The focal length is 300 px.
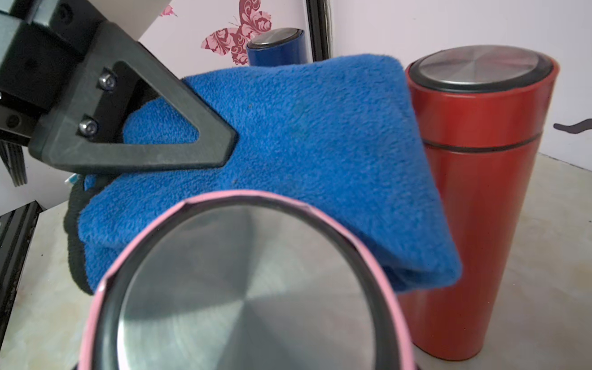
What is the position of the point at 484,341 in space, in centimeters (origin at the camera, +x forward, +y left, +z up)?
(31.8, -16.0, -12.6)

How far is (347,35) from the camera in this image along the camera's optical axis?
0.694 metres

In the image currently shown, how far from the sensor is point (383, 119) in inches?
4.83

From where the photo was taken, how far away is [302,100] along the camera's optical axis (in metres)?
0.128

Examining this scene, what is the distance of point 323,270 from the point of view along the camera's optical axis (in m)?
0.086

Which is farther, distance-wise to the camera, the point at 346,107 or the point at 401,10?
the point at 401,10

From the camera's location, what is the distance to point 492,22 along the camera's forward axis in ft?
1.526

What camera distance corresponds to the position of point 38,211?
1.807 ft

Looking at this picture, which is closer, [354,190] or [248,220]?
[248,220]

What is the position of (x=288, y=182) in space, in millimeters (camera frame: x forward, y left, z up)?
(115, 4, 1)

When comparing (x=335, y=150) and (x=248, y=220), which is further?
(x=335, y=150)

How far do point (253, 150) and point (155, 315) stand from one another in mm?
68

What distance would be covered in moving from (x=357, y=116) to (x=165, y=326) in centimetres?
9.5

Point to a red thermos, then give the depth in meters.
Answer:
[478,202], 0.201 meters

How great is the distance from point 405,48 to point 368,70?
0.519 m

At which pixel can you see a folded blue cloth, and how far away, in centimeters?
(305, 142), 12.1 centimeters

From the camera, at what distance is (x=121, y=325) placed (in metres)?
0.067

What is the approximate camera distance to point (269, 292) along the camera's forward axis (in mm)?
81

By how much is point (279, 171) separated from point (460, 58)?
138 millimetres
